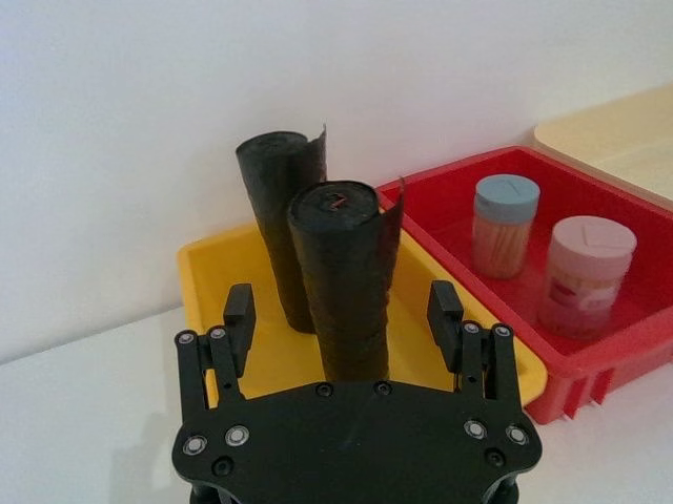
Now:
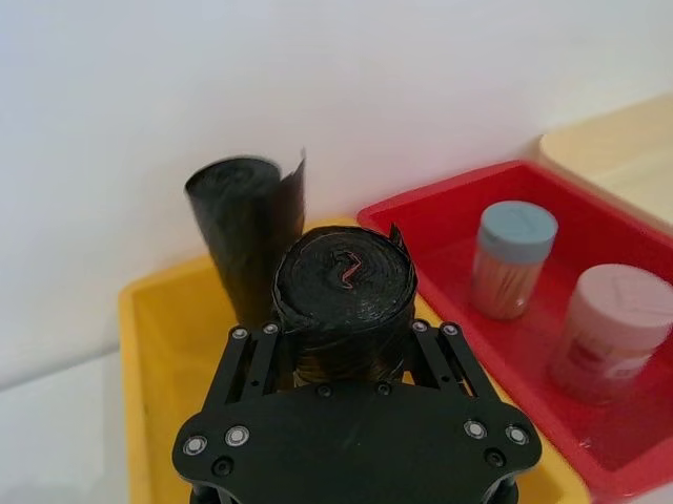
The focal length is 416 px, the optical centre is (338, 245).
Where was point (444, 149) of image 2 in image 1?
[447, 137]
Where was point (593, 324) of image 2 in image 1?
[565, 261]
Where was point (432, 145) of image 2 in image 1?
[436, 133]
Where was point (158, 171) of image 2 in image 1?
[211, 153]
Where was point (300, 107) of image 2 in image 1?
[323, 101]
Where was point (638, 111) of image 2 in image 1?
[627, 102]
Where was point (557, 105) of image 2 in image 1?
[548, 97]
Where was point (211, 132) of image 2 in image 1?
[253, 121]
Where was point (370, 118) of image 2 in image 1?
[381, 109]
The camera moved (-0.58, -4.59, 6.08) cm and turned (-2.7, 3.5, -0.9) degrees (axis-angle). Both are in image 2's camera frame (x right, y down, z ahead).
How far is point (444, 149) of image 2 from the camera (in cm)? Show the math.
In image 1: (447, 137)
Lens distortion: small
Corrected for the turn = (447, 137) rotated by (2.7, -3.5, 0.9) degrees = (423, 119)
Disparity in y = 119 - 149 = -30 px
Pixels from centre = 119 - 245 = -126 px
Depth = (focal length * move down - pixels from centre * move ahead) / disparity = (416 * (-4.59) - (-126) * 6.08) / (-30) = (-1909.44 - (-766.08)) / (-30) = -1143.36 / (-30) = 38.1 cm
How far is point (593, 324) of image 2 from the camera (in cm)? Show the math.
In image 1: (565, 261)
Lens distortion: small
Corrected for the turn = (565, 261) rotated by (2.7, -3.5, 0.9) degrees = (533, 244)
Disparity in y = 244 - 324 = -80 px
Pixels from centre = 244 - 245 = -1 px
Depth = (focal length * move down - pixels from centre * move ahead) / disparity = (416 * (-4.59) - (-1) * 6.08) / (-80) = (-1909.44 - (-6.08)) / (-80) = -1903.36 / (-80) = 23.8 cm
